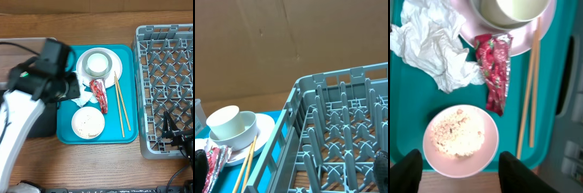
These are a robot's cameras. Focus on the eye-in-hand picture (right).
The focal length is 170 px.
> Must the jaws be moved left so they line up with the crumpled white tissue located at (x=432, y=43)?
Yep
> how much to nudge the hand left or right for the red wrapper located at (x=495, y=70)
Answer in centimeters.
5 cm right
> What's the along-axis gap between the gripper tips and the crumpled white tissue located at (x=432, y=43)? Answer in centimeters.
18 cm
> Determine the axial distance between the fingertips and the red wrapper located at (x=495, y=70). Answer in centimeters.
19 cm
